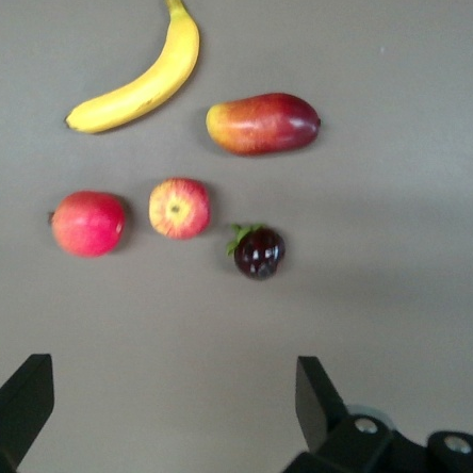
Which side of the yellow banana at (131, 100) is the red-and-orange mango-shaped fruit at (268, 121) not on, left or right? left
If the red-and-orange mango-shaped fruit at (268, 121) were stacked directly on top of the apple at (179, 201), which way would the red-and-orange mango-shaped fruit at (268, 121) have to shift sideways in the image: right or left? left
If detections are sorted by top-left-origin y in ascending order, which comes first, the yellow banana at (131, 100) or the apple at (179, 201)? the yellow banana
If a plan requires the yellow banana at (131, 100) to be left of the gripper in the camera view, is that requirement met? yes
